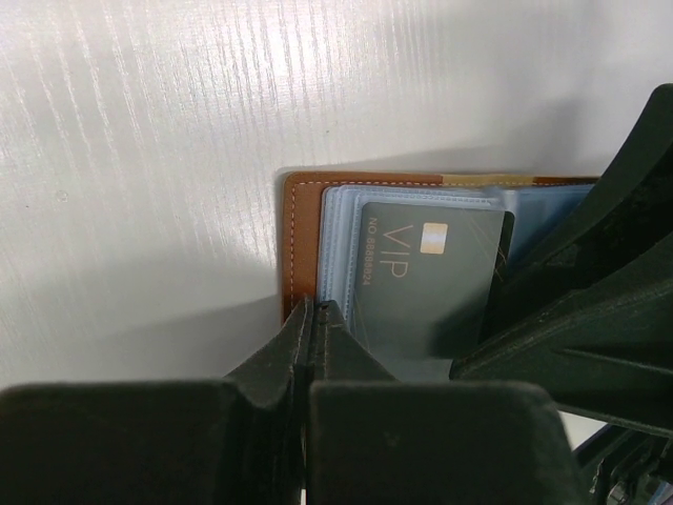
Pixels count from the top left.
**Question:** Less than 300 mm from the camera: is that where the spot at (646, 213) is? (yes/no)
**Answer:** Yes.

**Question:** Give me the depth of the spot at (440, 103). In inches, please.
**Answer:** Close to 6.3 in.

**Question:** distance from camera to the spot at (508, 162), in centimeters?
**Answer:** Depth: 18.8 cm.

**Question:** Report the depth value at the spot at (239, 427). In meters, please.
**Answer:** About 0.041 m from the camera.

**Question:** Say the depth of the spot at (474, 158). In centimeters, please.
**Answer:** 17.6 cm or so.

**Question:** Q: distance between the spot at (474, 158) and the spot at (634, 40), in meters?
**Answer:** Best guess: 0.122 m.

